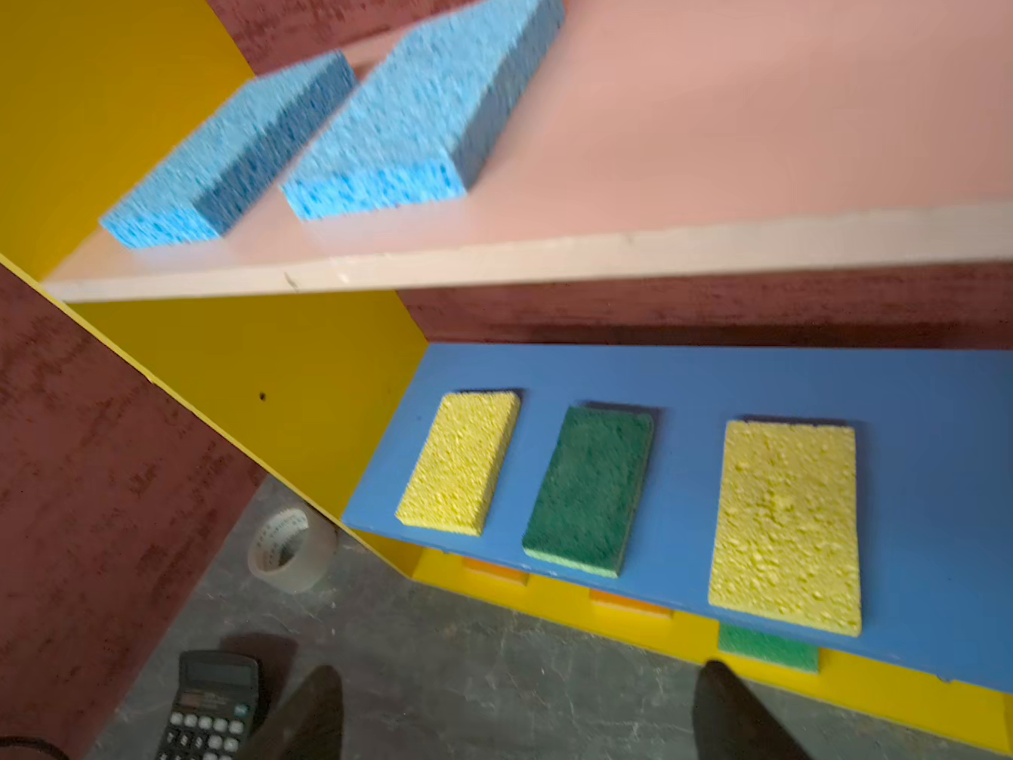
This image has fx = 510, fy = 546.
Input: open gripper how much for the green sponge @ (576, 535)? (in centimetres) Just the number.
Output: 7.0
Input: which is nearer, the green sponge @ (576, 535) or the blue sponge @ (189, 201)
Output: blue sponge
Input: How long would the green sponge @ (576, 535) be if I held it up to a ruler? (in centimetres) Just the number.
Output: 11.6
